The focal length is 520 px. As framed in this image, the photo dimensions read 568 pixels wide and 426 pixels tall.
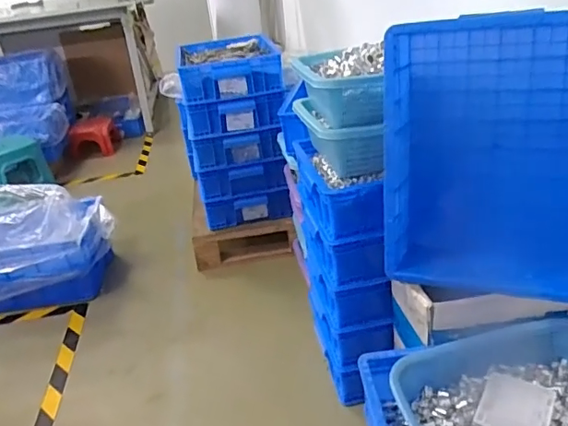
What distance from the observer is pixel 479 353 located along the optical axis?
0.829 m

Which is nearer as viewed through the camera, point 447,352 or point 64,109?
point 447,352

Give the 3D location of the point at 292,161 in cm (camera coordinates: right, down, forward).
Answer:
(2.2, -12.6, 128.3)

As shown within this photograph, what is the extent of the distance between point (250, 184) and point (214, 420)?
29.83 inches

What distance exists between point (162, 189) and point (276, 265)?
39.23 inches

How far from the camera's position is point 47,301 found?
1.580 m

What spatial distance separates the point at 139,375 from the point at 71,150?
5.855 ft

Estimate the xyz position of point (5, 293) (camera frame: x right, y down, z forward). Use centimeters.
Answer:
(-81.0, 23.4, 151.0)

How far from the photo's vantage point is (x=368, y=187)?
3.124 feet

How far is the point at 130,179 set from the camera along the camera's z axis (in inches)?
97.31

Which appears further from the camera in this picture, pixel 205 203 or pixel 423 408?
pixel 205 203

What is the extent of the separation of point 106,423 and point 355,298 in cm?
67.1

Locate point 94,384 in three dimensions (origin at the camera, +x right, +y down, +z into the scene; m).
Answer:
(-0.469, 0.424, 1.289)

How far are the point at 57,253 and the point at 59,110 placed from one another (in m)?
1.311

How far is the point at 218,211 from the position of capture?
5.602 ft

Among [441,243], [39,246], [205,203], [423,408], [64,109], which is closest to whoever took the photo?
[423,408]

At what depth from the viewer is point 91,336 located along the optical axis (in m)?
1.446

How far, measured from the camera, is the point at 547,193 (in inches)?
33.38

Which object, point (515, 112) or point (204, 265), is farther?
point (204, 265)

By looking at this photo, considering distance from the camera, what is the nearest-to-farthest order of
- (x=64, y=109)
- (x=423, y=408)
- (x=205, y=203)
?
(x=423, y=408)
(x=205, y=203)
(x=64, y=109)

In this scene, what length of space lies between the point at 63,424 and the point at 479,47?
3.830 ft

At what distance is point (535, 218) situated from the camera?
2.843 feet

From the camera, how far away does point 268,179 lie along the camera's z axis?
1647 millimetres
